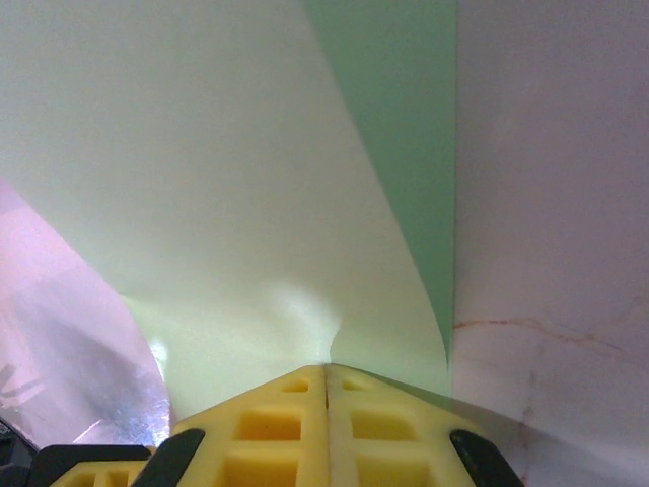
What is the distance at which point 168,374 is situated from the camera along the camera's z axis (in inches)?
5.34

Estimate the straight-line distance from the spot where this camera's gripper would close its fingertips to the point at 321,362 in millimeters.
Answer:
7

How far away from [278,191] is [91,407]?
18.4 centimetres

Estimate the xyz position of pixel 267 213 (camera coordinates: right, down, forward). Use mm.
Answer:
(-11, -6, 82)

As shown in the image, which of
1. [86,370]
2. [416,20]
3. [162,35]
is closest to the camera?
[416,20]

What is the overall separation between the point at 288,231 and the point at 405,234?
0.081ft

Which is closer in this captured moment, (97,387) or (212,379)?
(212,379)

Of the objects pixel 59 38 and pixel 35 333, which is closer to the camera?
pixel 59 38

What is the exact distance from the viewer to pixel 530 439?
7.0 centimetres

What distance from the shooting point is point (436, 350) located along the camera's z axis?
2.89 inches

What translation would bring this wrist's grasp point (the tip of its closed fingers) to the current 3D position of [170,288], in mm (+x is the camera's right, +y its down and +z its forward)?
(-45, -21, 19)

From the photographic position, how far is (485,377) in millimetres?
70

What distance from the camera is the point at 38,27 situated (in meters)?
0.098

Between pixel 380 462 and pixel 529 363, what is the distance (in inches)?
1.14

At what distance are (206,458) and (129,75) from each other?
7.9 cm

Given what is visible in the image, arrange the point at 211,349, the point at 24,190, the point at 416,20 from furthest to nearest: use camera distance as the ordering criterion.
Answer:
the point at 24,190
the point at 211,349
the point at 416,20

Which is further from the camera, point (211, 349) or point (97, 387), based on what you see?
point (97, 387)

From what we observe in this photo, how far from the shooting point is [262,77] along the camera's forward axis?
70 millimetres

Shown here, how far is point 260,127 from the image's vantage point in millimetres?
75

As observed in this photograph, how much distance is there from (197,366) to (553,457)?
0.314 feet

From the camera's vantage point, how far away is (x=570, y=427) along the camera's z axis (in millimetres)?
65

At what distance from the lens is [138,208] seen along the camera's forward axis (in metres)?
0.106

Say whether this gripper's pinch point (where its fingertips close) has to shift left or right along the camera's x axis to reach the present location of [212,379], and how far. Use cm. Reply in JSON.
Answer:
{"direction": "left", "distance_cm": 3.5}

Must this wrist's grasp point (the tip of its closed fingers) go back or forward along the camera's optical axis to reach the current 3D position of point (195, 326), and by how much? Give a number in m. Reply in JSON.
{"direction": "forward", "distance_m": 0.020}

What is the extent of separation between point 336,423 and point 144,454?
0.131 m

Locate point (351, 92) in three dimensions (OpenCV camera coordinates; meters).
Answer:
(0.005, -0.024, 0.063)

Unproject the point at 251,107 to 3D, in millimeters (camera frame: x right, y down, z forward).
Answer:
(-13, -25, 74)
